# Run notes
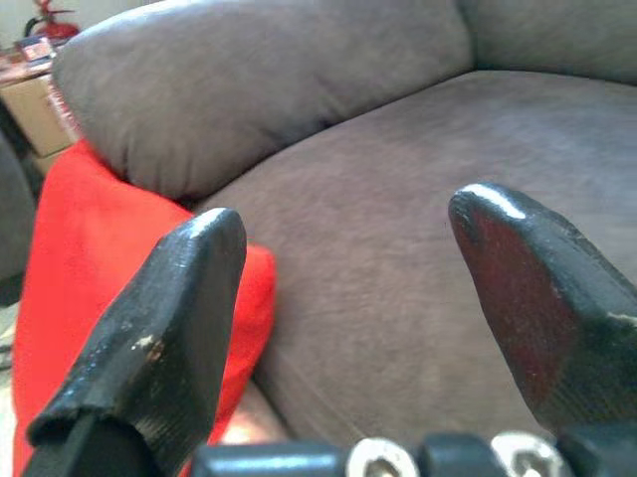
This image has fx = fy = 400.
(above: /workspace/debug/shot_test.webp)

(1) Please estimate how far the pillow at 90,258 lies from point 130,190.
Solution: approx 7.0 cm
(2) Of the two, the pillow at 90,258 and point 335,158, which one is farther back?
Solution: That's point 335,158.
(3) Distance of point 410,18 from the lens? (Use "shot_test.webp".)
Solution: Roughly 56.5 cm from the viewpoint.
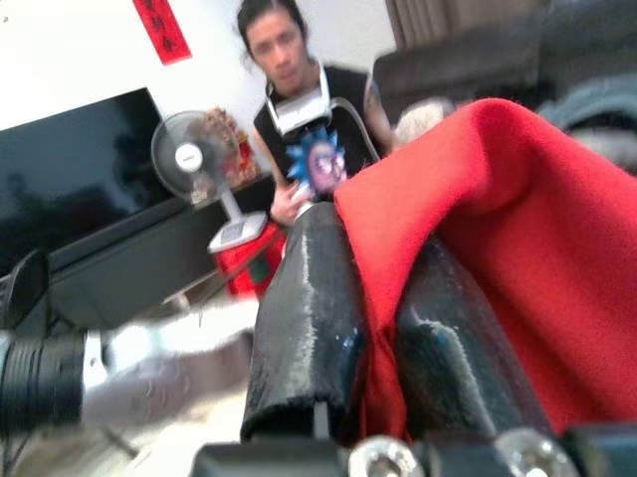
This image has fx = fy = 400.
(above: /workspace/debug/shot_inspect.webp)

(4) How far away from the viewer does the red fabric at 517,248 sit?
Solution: Depth: 7.3 cm.
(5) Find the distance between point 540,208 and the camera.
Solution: Somewhere near 7.0 cm.
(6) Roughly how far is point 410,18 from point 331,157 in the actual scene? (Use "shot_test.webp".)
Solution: Roughly 29.8 cm in a straight line.
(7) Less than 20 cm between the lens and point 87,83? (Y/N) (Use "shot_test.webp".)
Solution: N
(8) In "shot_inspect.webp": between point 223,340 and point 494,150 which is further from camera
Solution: It would be point 223,340.
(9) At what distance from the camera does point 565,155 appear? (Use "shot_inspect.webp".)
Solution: Its depth is about 6.7 cm.
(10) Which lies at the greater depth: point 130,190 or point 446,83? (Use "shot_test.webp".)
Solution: That would be point 446,83.
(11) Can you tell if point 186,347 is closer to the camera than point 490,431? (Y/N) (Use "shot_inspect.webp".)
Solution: N
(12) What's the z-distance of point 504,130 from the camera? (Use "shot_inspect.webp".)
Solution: The depth is 7.1 cm.
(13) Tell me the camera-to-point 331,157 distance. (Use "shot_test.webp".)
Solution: I'd say 41.4 cm.
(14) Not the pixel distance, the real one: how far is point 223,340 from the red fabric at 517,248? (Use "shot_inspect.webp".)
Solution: That's roughly 23.3 cm.
